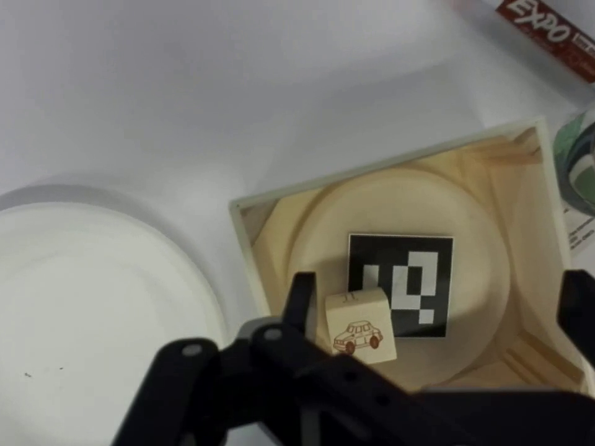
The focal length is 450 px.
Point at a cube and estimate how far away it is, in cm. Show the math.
Pixel: (361, 341)
Opposite edges: (328, 332), (391, 323)
Size in the image = sqrt((391 - 328)^2 + (332 - 323)^2) = 64 px
Real size ≈ 2.9 cm
Distance from the camera = focal length * real size / size in the image = 450 * 2.9 / 64 = 20.4 cm
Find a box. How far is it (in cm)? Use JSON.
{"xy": [529, 214], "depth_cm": 20.0}
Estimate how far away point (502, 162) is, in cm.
20.4
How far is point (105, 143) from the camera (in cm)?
21.9
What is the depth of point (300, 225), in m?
0.230
